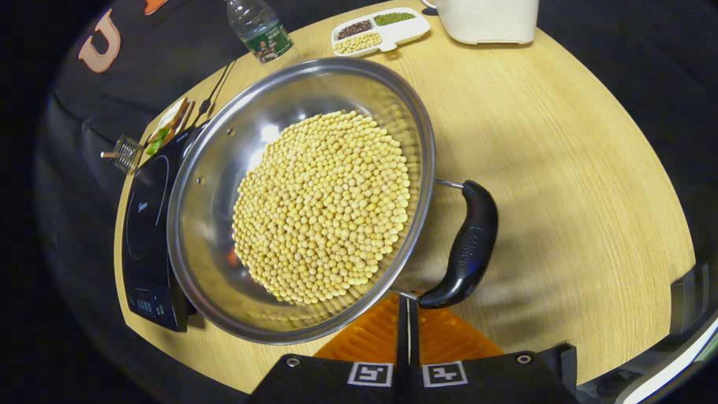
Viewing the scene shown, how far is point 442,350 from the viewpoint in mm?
80

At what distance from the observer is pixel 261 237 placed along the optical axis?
217 millimetres

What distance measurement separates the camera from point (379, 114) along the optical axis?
202 mm

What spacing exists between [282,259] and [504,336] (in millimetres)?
183

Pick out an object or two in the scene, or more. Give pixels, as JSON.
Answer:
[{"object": "cooktop", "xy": [147, 244]}]

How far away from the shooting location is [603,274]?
116 millimetres

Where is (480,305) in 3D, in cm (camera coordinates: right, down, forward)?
(8.1, 8.5, 14.9)

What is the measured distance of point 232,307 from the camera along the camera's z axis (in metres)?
0.17

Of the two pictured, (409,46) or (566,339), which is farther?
(409,46)

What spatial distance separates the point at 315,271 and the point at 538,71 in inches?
13.02

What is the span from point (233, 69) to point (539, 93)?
24.56 inches

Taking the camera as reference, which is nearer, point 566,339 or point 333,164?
point 566,339

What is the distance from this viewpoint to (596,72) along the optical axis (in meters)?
0.38

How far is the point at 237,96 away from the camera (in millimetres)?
228

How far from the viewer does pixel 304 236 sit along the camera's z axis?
0.20m

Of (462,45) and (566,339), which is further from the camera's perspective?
(462,45)

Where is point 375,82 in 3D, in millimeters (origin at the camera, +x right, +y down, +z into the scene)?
(9, -106, 178)

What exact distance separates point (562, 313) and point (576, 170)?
13.5 cm
